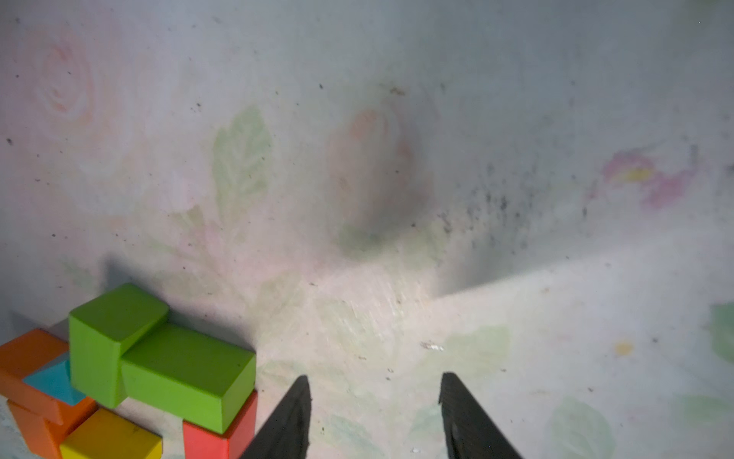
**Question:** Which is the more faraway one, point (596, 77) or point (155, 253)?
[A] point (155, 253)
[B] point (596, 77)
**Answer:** [A] point (155, 253)

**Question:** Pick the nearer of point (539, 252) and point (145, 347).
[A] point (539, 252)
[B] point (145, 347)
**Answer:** [A] point (539, 252)

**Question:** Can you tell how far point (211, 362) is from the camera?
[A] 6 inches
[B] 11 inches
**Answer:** [A] 6 inches

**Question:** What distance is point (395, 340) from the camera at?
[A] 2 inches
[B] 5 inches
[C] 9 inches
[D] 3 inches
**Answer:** [B] 5 inches

